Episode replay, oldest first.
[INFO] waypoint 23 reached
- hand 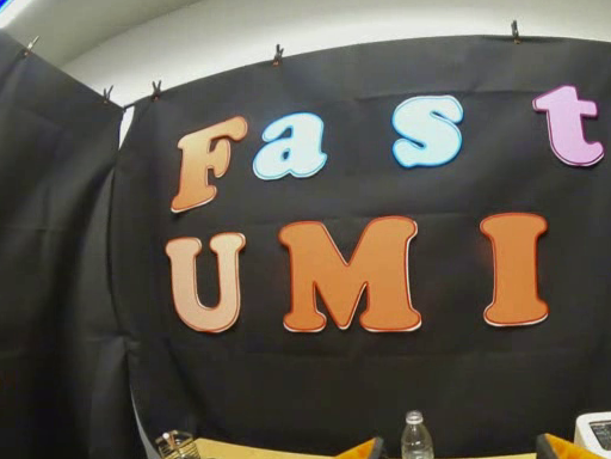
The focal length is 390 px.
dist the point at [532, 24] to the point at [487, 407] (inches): 61.2
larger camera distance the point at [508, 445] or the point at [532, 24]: point at [532, 24]
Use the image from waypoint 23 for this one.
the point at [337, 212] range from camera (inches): 38.9
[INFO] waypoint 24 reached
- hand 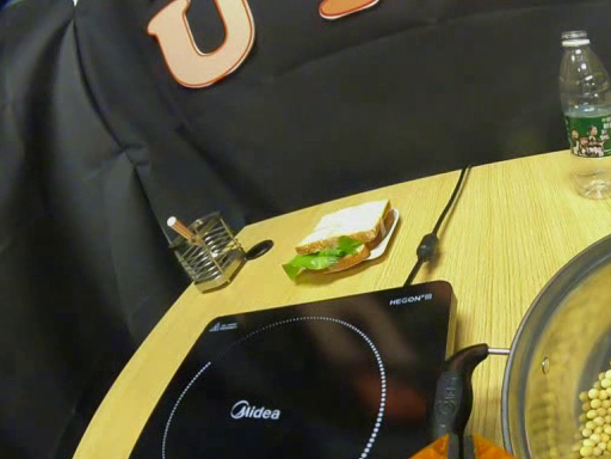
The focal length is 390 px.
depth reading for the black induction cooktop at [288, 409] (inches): 8.6
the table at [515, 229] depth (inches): 14.1
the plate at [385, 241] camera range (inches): 17.0
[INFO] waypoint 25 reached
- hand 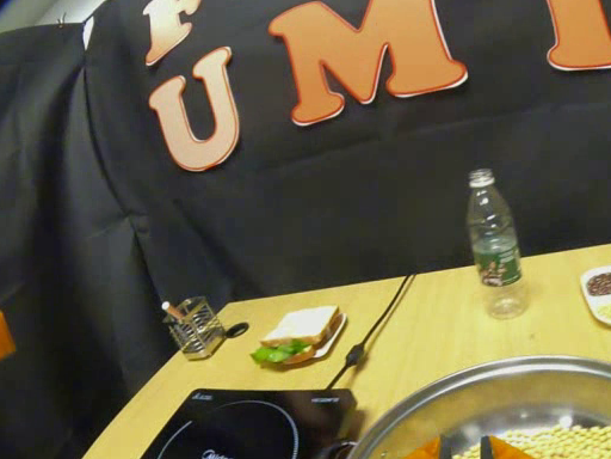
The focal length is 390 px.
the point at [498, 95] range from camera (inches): 22.8
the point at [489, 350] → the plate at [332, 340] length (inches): 9.2
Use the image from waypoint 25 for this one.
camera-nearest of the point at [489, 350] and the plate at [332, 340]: point at [489, 350]
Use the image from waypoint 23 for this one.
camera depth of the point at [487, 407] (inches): 28.9
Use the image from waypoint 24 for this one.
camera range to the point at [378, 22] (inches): 22.3
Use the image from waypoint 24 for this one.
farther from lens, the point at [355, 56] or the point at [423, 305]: point at [355, 56]
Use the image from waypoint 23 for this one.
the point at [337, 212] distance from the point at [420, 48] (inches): 26.5
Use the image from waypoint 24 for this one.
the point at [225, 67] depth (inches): 28.0
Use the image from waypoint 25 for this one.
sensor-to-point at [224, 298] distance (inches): 39.6
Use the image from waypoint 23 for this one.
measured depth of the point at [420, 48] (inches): 42.5
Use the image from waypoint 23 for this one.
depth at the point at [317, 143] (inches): 42.3
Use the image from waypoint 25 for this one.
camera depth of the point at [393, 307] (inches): 23.4
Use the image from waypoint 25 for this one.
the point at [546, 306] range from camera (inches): 16.6
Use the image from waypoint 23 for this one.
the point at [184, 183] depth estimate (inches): 46.7
